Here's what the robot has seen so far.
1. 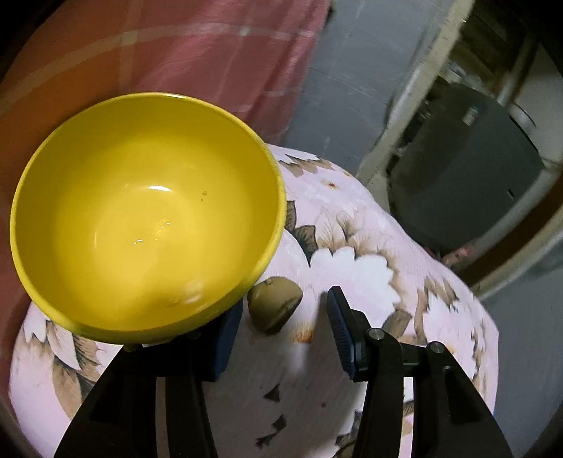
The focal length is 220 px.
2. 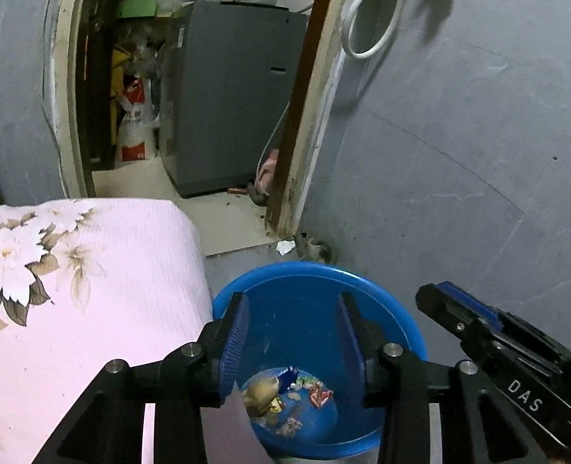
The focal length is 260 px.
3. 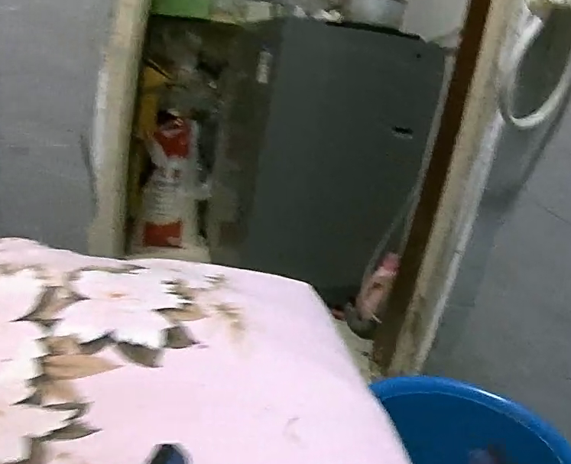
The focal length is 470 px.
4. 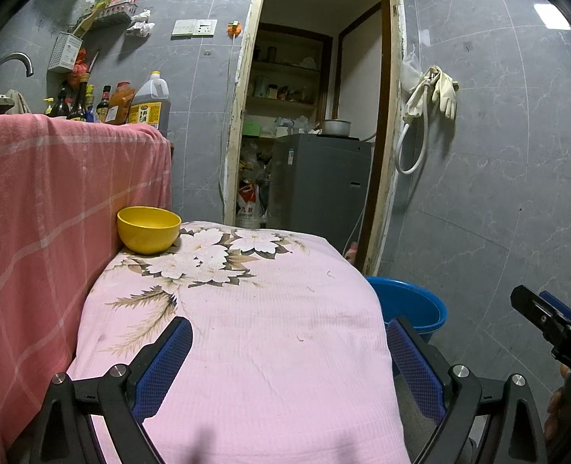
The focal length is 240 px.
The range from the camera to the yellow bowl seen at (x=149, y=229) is 15 inches.
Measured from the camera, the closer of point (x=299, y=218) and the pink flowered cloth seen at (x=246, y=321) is the pink flowered cloth seen at (x=246, y=321).
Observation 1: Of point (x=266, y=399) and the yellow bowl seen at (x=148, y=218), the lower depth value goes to point (x=266, y=399).
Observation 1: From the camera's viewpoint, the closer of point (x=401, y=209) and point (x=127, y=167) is point (x=127, y=167).
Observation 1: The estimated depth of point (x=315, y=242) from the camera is 6 inches.
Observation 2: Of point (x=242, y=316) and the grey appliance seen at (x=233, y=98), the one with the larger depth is the grey appliance seen at (x=233, y=98).
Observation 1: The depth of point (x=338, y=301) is 4 inches.
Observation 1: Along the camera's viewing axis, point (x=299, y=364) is 4 inches out.
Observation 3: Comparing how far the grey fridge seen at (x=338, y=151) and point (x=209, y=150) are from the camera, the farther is point (x=209, y=150).
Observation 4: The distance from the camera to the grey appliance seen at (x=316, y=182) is 53 inches.
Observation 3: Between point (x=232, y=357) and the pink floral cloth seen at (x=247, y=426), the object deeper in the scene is point (x=232, y=357).
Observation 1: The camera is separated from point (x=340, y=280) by 5 inches.
